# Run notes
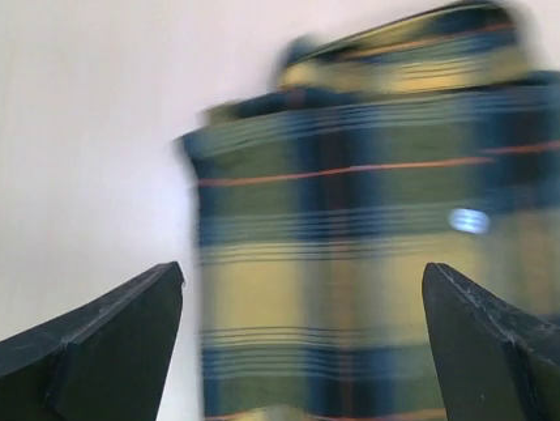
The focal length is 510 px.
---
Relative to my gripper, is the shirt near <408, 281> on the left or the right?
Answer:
right
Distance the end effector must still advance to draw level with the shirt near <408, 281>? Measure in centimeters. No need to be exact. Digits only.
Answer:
6
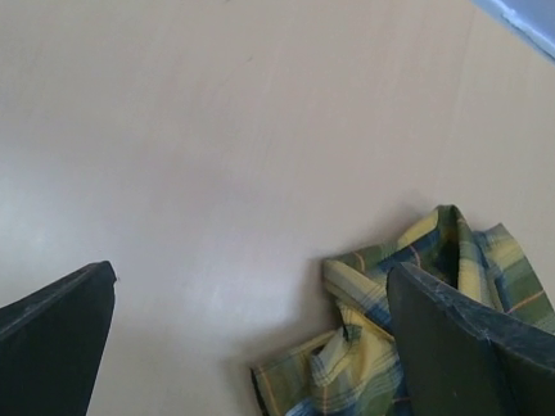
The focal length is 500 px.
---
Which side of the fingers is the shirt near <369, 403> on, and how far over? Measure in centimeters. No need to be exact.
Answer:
9 to the right
